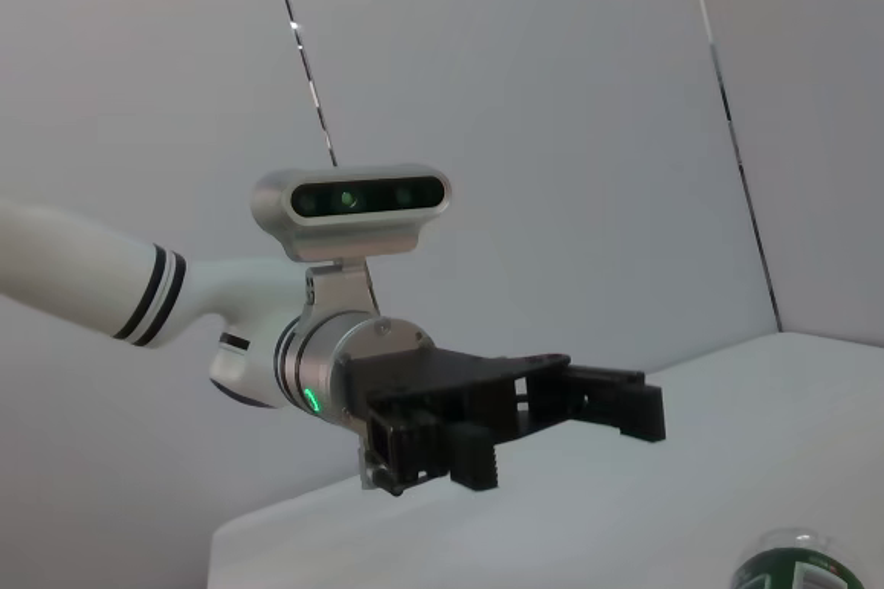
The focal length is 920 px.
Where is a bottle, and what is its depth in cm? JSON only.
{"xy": [796, 574], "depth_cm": 36.7}
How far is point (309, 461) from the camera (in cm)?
85.2
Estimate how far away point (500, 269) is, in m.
0.90
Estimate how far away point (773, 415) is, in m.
0.73
